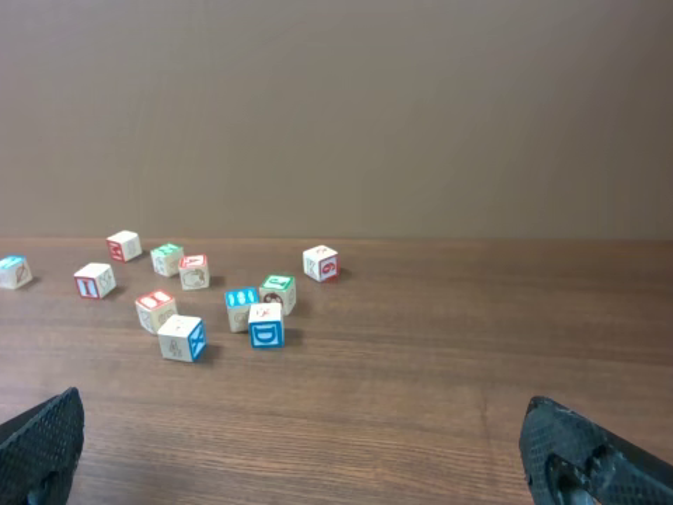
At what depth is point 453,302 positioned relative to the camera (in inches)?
18.78

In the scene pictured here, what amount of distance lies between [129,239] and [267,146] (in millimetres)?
221

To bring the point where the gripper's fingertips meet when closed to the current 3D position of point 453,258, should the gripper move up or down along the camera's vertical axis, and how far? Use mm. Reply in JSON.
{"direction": "up", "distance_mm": 27}

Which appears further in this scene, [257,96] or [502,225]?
[502,225]

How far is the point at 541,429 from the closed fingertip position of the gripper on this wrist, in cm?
4.7

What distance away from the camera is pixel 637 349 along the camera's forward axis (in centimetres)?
40.1

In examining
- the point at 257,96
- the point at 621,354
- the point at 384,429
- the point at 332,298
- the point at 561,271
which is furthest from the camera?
the point at 257,96

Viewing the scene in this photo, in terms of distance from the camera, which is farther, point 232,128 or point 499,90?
point 232,128

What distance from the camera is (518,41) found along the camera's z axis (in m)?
0.520

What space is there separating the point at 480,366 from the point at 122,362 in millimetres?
313

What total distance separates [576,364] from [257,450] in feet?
0.871

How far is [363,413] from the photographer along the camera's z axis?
341 millimetres

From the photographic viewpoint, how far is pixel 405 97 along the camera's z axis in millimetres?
554

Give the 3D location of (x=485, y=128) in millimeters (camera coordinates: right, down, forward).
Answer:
(180, -150, 564)

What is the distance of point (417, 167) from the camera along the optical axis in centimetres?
59.1

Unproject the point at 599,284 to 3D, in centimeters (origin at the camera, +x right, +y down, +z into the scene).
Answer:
(27.8, 3.3, 50.2)

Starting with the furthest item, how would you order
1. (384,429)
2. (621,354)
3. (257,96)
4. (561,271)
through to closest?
(257,96) → (561,271) → (621,354) → (384,429)

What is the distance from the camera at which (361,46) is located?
533 millimetres

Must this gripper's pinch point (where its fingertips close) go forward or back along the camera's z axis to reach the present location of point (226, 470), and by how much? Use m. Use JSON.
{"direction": "forward", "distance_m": 0.201}

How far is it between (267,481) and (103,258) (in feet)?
1.445

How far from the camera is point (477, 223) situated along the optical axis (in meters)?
0.619

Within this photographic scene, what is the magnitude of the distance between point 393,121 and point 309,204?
155 mm

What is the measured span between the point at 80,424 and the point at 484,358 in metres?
0.355

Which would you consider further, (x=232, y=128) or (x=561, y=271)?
(x=232, y=128)

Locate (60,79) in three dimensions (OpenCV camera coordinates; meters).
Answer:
(-0.366, -0.230, 0.573)

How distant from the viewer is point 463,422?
1.084 ft

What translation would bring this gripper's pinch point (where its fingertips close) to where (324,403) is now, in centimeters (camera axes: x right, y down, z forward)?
(-0.2, 8.1, 25.6)
